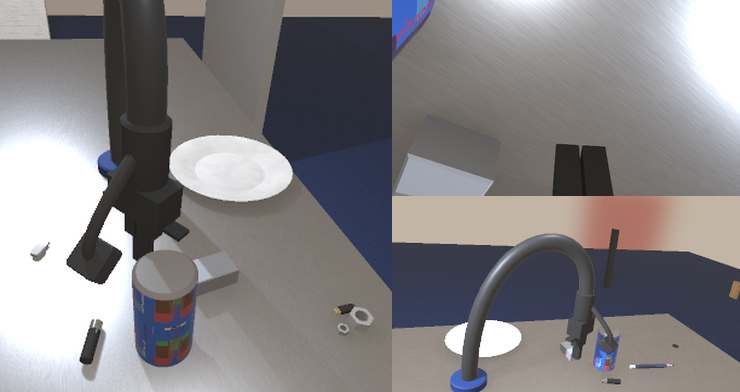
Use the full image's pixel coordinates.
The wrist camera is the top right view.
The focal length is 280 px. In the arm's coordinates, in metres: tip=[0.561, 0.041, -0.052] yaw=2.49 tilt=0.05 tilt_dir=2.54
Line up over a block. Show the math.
Block: pixel (441, 180)
Where the gripper would land: (567, 87)
Error right in the picture ≈ -0.056 m
Error up in the picture ≈ -0.034 m
Picture right, in the arm's axes = (cos(yaw), sin(yaw)) = (cos(2.49), sin(2.49)) = (-0.795, 0.606)
Picture up, in the arm's axes = (-sin(yaw), cos(yaw)) = (-0.606, -0.795)
Move = error right × picture right + error up × picture up = -0.056 × (-0.795, 0.606) + (-0.034) × (-0.606, -0.795) = (0.065, -0.007) m
Target = tip + move = (0.561, 0.041) + (0.065, -0.007) = (0.626, 0.034) m
Length of the move = √(0.065² + (-0.007)²) = 0.065 m
Lined up already (within 0.02 m)? 0.065 ≥ 0.02, so no
